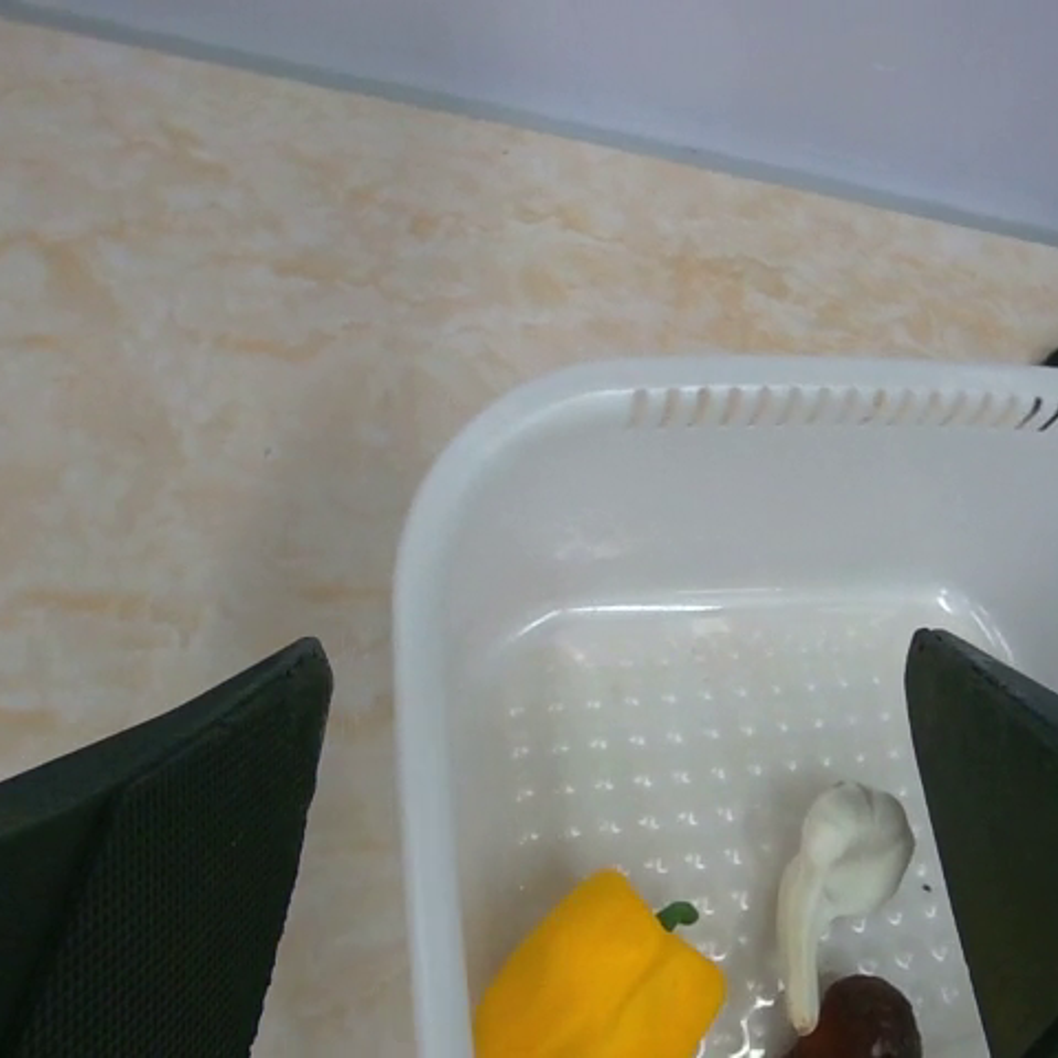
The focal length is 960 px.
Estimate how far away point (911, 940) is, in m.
0.417
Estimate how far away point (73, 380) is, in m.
0.434
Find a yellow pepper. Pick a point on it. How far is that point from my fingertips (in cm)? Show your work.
Where the fingertips would meet: at (624, 653), depth ≈ 14.9 cm
Yellow pepper: at (605, 990), depth ≈ 31.4 cm
Ahead = object depth − fingertip depth = 31.4 − 14.9 = 16.5 cm
Right of the fingertips ≈ -0.6 cm
Down from the fingertips ≈ 13.4 cm
Straight-line distance = √(ahead² + right² + down²) = √(16.5² + (-0.6)² + 13.4²) = 21.3 cm
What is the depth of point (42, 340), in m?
0.439
